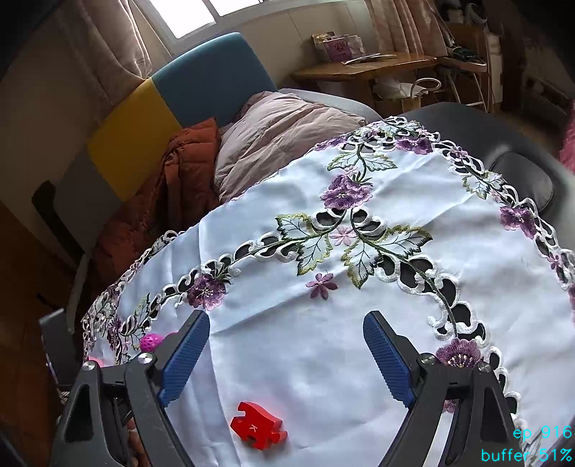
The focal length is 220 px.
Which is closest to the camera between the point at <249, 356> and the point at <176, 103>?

the point at <249, 356>

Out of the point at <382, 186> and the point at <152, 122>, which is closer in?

the point at <382, 186>

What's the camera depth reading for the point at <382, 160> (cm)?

around 27.0cm

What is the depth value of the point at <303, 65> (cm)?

around 84.5cm

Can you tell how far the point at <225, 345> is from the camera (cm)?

around 20.7cm

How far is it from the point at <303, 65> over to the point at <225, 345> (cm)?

around 124.9cm

